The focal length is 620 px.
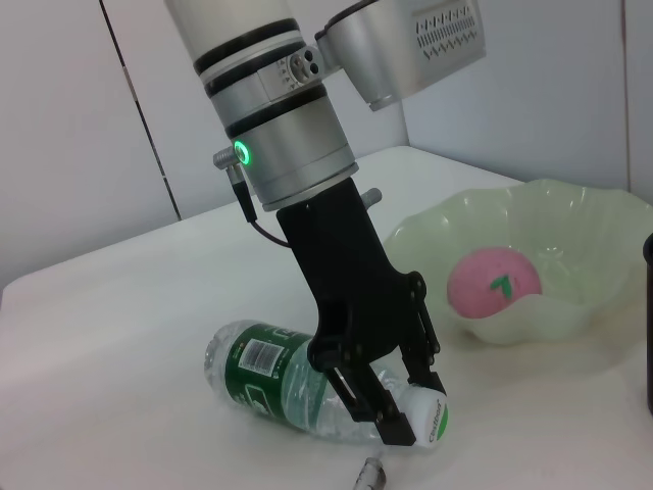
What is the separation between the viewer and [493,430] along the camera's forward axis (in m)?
0.382

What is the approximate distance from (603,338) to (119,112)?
650 millimetres

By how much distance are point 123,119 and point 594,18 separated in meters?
0.575

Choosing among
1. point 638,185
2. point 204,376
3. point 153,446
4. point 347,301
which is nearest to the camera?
point 347,301

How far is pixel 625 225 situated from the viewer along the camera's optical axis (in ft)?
1.624

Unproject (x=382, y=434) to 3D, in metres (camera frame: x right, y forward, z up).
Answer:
(0.027, 0.341, -0.103)

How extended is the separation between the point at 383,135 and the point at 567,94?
367mm

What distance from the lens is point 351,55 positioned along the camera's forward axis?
286 millimetres

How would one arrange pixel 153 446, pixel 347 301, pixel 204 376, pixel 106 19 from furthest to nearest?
pixel 106 19 → pixel 204 376 → pixel 153 446 → pixel 347 301

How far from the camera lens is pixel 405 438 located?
0.345 meters

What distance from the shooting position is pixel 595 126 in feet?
2.028

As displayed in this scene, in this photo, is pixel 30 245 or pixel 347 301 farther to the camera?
pixel 30 245

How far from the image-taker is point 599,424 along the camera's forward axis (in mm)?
368

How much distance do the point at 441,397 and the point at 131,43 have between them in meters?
0.642

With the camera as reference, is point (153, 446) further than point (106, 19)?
No

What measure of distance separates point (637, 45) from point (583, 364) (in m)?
0.299

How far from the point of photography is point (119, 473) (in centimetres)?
42.2

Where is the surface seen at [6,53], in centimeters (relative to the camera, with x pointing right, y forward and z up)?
(-39.1, 74.5, 23.1)

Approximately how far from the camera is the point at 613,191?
0.517m

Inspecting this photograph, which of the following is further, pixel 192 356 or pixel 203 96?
pixel 203 96

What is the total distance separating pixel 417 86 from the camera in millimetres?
288

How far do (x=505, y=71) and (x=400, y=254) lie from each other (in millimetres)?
307

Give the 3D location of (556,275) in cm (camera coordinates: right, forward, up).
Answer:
(18.8, 52.3, -2.4)
